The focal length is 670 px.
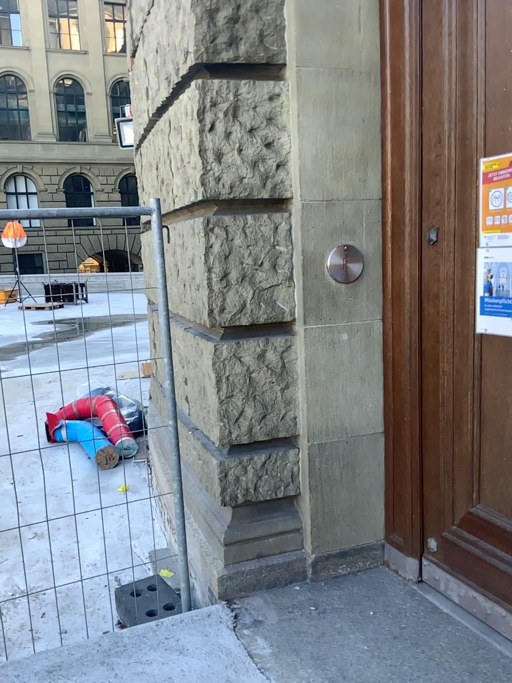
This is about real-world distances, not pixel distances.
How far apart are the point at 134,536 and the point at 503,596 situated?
2.49 metres

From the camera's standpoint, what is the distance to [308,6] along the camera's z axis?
262 cm

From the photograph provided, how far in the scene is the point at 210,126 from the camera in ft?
8.69

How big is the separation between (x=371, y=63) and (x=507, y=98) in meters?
0.75

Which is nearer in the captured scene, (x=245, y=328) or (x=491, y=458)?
(x=491, y=458)

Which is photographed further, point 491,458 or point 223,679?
point 491,458

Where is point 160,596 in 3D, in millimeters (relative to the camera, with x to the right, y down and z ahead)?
(-490, 1305, 3385)

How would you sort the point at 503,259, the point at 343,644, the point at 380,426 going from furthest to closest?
the point at 380,426, the point at 343,644, the point at 503,259

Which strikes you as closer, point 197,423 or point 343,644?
point 343,644

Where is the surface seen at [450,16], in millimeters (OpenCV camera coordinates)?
(686, -1147, 2383)

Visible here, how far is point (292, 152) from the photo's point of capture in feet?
8.85

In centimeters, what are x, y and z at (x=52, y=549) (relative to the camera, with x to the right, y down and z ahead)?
(-122, 125, 399)

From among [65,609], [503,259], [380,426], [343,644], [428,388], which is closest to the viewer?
[503,259]

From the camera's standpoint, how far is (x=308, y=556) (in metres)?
2.95

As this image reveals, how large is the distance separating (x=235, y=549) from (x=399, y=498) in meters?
0.76

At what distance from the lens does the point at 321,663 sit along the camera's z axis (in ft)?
7.70

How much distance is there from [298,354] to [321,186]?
690mm

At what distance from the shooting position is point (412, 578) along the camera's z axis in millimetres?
2868

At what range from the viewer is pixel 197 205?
8.99 ft

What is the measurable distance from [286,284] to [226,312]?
28 cm

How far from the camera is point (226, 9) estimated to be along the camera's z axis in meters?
2.60

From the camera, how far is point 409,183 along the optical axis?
2671 mm

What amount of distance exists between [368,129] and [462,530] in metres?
1.67
